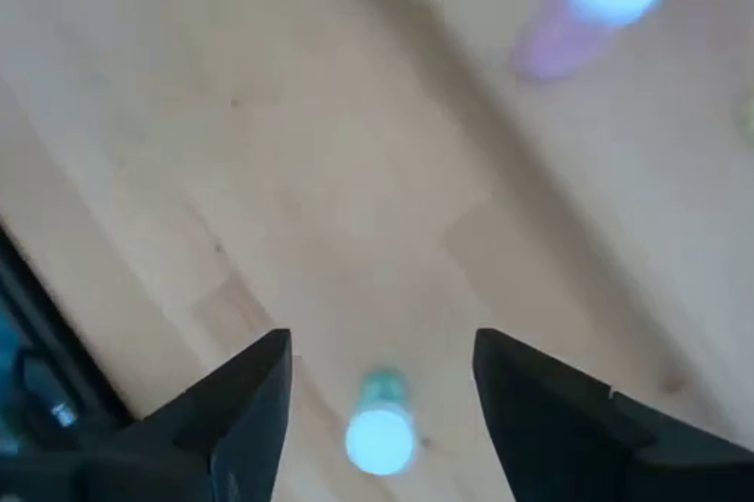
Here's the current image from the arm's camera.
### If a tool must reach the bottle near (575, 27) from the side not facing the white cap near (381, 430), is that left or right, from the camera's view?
Right.

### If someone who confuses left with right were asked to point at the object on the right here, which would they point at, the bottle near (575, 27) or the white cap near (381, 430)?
The white cap.

